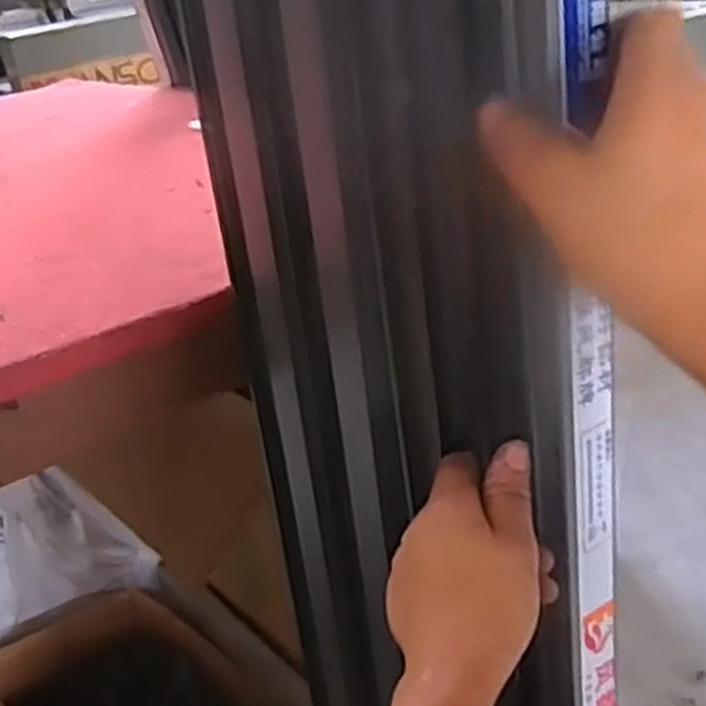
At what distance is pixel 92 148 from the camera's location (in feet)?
3.442

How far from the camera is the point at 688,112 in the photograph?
350mm

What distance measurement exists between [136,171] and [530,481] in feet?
2.104

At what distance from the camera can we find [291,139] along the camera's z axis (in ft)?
1.696

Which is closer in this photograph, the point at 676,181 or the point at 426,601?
the point at 676,181

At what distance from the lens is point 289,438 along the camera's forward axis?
2.023 ft

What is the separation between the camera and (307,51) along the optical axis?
488 mm

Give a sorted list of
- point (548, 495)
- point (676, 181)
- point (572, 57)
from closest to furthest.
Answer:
1. point (676, 181)
2. point (572, 57)
3. point (548, 495)

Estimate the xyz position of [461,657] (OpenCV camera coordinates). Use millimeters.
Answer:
(47, 135, 369)

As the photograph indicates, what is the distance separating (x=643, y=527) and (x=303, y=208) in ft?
3.960

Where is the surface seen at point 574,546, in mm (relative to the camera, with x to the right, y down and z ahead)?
(113, 102, 447)

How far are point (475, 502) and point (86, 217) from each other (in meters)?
0.526

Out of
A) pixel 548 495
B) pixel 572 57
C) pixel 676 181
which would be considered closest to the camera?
pixel 676 181

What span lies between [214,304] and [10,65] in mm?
1684

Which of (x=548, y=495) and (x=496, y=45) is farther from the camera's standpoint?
(x=548, y=495)

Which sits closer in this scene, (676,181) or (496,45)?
(676,181)

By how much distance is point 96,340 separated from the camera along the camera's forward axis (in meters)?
0.562

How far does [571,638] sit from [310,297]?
0.255m

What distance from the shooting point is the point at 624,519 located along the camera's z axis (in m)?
1.557

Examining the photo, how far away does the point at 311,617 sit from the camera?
2.259 feet

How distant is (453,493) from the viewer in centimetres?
42.0

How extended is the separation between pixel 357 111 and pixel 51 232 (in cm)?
39.1

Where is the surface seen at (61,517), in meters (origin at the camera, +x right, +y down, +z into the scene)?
(-0.443, 0.252, 1.239)
